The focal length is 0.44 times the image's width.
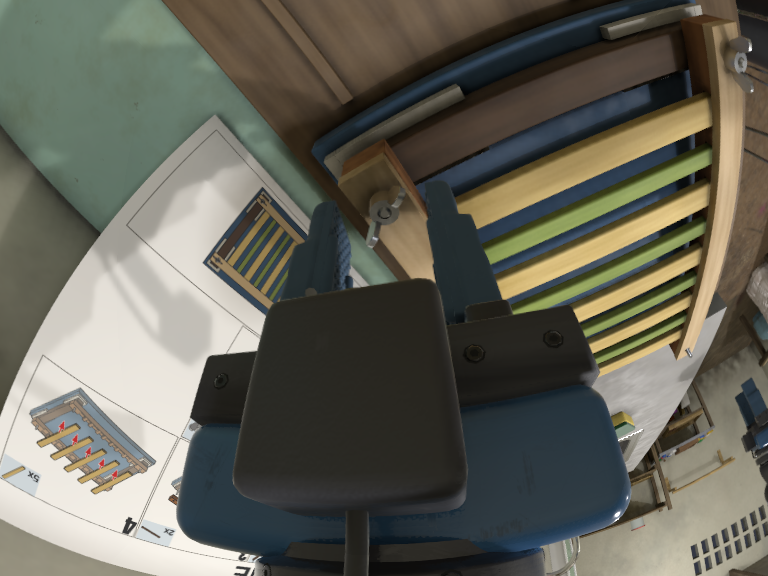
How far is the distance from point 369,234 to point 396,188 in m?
0.027

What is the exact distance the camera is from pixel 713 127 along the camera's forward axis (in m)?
0.122

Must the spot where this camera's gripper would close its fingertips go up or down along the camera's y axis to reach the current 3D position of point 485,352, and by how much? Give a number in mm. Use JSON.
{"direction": "down", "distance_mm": 47}

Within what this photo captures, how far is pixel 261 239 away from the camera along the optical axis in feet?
0.733

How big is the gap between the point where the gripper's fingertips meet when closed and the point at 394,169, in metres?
0.024

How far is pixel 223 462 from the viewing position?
60 mm

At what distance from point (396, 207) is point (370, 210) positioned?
0.015 meters

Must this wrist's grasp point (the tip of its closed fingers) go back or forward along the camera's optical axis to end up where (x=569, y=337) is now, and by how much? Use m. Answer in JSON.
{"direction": "back", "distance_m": 0.089}

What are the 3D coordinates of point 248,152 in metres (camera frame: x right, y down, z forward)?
(-0.094, -0.094, 0.211)

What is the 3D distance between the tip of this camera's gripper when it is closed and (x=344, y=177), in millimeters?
28

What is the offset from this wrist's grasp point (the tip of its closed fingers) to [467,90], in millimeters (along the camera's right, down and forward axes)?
(47, -78, 12)

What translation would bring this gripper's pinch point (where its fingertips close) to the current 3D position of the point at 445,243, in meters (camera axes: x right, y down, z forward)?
(0.020, 0.019, -0.044)

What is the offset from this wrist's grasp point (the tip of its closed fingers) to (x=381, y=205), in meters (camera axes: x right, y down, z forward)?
(-0.002, -0.004, -0.002)

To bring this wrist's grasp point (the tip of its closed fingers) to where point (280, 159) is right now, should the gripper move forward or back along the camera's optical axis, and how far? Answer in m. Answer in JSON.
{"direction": "forward", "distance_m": 0.068}

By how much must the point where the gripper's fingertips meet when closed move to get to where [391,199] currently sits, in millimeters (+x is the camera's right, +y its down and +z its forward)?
(3, -6, -8)

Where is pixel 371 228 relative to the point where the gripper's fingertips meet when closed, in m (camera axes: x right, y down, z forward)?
(-0.007, 0.005, 0.007)

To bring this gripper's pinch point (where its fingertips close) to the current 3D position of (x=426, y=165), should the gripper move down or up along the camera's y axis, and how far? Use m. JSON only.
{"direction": "up", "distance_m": 0.034}

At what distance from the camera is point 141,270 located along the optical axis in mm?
162

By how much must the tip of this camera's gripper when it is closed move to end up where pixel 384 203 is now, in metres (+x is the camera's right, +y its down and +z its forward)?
(0.000, -0.005, -0.003)

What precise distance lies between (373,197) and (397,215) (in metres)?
0.014
